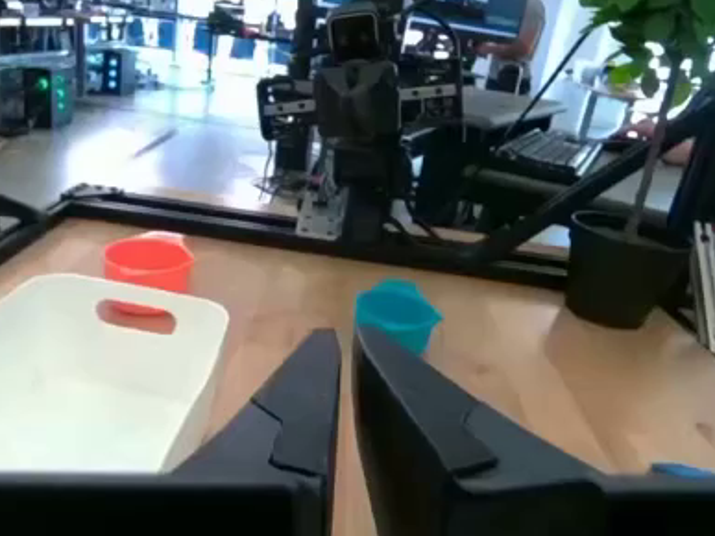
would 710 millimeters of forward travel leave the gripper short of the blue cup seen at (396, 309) no
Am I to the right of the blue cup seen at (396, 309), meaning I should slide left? no
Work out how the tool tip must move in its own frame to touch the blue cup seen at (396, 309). right 85 millimeters / down 169 millimeters / forward 389 millimeters
